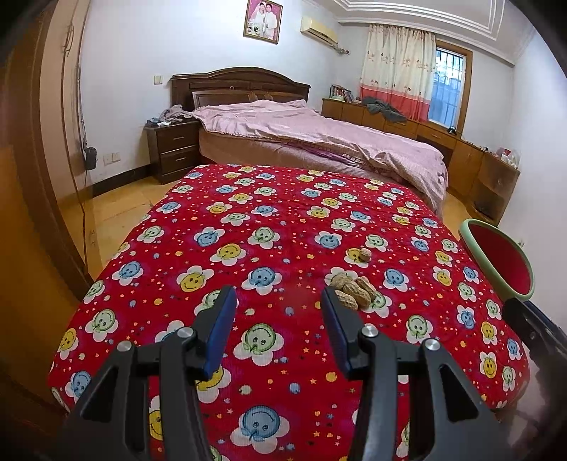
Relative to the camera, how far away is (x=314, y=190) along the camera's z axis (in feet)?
1.344

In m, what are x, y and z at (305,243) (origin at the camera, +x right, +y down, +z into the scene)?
(0.031, 0.011, 0.273)

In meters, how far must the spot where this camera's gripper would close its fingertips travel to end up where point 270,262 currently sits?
0.110

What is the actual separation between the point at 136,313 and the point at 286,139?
1203 millimetres

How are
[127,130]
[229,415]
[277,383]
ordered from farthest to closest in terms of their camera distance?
[127,130] → [277,383] → [229,415]

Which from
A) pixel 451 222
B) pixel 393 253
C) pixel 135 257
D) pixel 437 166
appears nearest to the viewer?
pixel 135 257

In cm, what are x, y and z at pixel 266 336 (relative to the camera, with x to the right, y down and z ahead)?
(-1.2, 8.4, 16.7)

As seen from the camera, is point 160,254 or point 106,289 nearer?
point 106,289

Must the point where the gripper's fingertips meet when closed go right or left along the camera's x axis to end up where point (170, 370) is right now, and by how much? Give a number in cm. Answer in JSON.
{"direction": "left", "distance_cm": 3.5}

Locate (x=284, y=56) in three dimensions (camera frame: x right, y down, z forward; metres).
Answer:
(0.053, -2.354, 2.167)

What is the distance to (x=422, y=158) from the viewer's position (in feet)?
3.786

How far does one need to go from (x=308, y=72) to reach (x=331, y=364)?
356.2 cm

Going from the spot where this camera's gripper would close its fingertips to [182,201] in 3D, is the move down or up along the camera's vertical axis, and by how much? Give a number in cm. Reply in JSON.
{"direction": "up", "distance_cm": 9.1}

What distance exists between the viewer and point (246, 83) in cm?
200.0

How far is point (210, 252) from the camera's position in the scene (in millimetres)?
244

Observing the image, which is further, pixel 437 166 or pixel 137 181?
pixel 137 181

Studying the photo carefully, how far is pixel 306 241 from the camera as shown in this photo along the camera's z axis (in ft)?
0.906

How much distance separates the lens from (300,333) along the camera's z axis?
0.561ft

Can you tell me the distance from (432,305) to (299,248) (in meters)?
0.177

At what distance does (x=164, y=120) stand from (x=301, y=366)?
1.957 meters

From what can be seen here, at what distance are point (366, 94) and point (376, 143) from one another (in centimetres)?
239.0

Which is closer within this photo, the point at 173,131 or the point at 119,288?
the point at 119,288

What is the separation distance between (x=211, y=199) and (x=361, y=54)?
158.47 inches

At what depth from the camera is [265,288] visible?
0.209m

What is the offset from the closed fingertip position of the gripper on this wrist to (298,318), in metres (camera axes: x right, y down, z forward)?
(0.016, 0.040, 0.053)

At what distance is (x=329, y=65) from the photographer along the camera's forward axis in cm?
281.3

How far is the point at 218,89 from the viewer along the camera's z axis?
1.818 m
